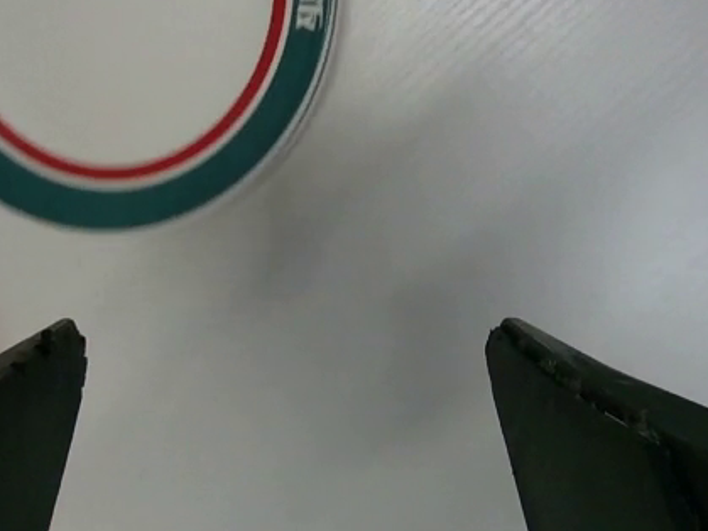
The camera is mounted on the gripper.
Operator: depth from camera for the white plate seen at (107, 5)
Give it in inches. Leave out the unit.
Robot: 10.5
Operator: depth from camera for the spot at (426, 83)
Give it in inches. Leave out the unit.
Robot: 10.3
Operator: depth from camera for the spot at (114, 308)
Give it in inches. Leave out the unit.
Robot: 12.1
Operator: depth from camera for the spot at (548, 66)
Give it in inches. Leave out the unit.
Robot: 10.1
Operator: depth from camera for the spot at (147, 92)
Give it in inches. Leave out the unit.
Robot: 10.8
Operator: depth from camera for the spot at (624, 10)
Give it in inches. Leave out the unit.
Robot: 9.7
